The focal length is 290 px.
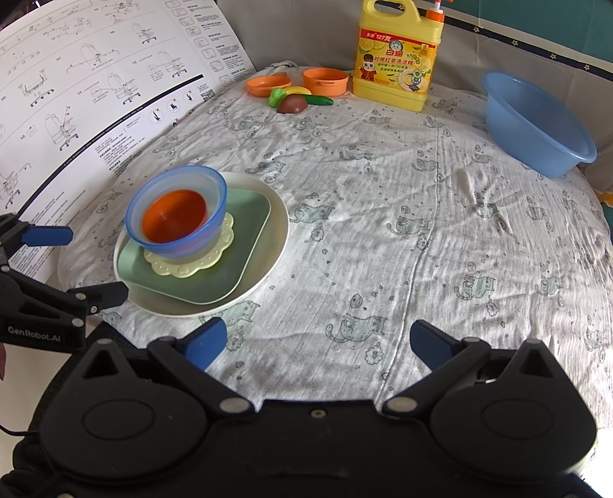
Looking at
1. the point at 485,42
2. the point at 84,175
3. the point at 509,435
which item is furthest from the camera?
the point at 485,42

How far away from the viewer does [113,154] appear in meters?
0.382

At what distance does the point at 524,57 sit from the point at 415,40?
29.0cm

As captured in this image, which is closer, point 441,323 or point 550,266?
point 441,323

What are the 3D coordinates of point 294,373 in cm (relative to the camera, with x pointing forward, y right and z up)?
(19.6, -1.7, -8.8)

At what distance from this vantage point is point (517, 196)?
34.9 cm

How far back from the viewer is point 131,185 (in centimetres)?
34.4

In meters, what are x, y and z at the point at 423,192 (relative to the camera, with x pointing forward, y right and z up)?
(0.337, 0.134, 0.077)

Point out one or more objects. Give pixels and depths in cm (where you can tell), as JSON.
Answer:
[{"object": "cloth-covered counter", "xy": [383, 215], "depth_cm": 30.6}, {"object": "tilted blue basin", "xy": [536, 123]}, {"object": "yellow detergent jug", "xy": [397, 58], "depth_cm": 40.5}]

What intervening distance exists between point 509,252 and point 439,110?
0.359 metres

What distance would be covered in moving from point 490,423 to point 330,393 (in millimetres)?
158

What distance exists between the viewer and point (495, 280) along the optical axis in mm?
259

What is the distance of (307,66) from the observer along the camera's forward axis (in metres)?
0.584

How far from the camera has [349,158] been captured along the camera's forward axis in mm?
367

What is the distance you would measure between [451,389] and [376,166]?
1.118 feet

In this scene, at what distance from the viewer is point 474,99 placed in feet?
1.595

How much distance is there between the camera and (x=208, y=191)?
248 millimetres

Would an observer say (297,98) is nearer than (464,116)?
Yes
